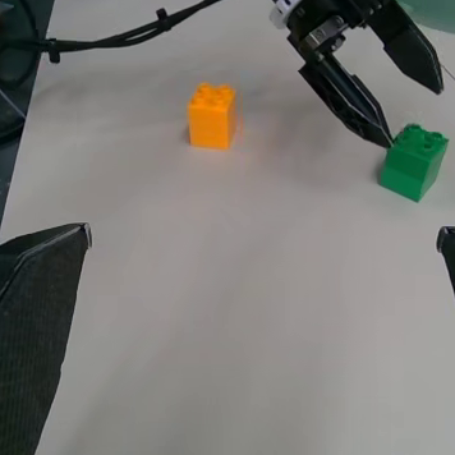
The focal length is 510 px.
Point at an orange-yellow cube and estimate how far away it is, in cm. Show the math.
Pixel: (212, 114)
Opposite edges: (212, 86), (212, 147)
Size in pixels = 147 - 86 = 61 px
Real size ≈ 4.6 cm
Distance from the camera = focal length * real size / size in pixels = 510 * 4.6 / 61 = 38.5 cm
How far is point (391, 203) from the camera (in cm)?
34.7
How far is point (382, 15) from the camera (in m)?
0.33
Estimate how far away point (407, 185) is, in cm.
34.3
